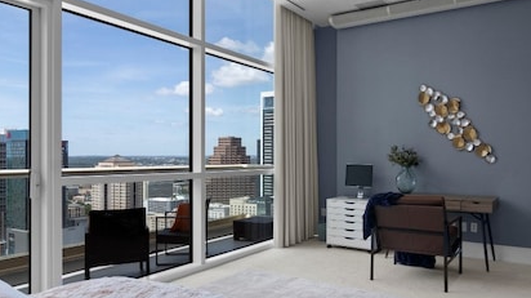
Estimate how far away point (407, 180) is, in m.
5.254
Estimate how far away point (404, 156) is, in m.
5.301
